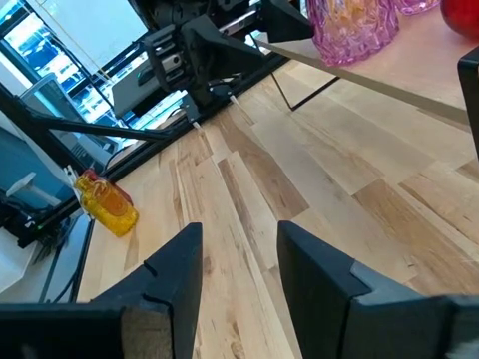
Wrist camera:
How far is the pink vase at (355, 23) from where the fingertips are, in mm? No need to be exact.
240 mm
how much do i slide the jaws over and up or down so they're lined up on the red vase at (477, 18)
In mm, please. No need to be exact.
152 mm to the right, 79 mm up
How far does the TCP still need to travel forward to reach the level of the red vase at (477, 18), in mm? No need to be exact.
123 mm
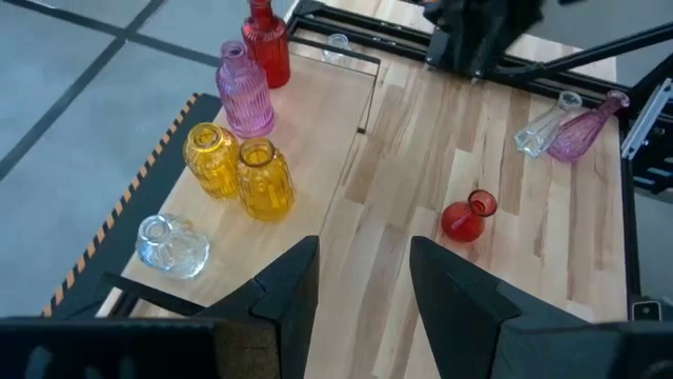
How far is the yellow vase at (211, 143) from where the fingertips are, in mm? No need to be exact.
292 mm
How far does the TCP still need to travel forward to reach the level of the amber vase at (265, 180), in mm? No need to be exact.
238 mm
